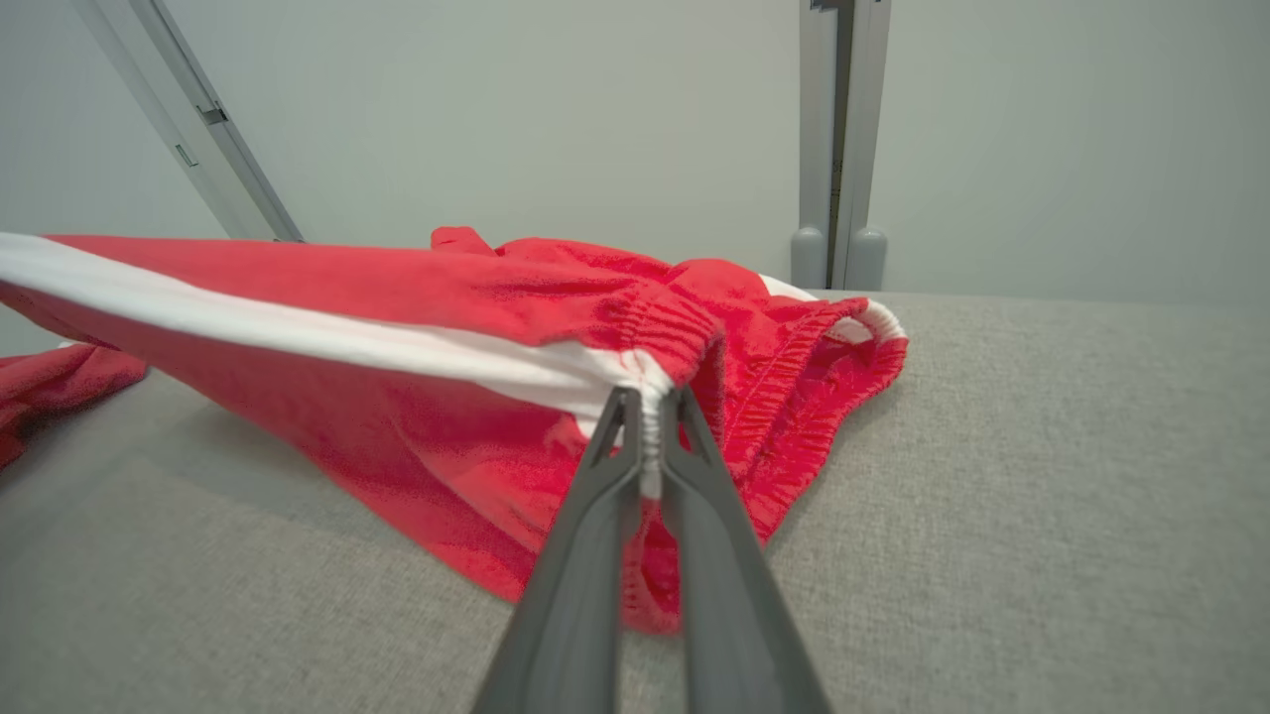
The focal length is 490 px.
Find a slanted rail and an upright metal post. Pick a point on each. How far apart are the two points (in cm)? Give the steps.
Slanted rail: at (190, 119), depth ≈ 82.0 cm
Upright metal post: at (863, 130), depth ≈ 50.9 cm
Gap across the image ≈ 103.4 cm
Depth gap = 82.0 − 50.9 = 31.1 cm
Distance = √(gap across the image² + depth gap²) = √(103.4² + 31.1²) = 108.0 cm
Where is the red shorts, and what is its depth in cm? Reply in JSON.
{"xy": [397, 397], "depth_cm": 15.6}
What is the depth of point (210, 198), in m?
0.846
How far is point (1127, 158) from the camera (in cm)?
43.8
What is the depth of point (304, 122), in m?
0.766
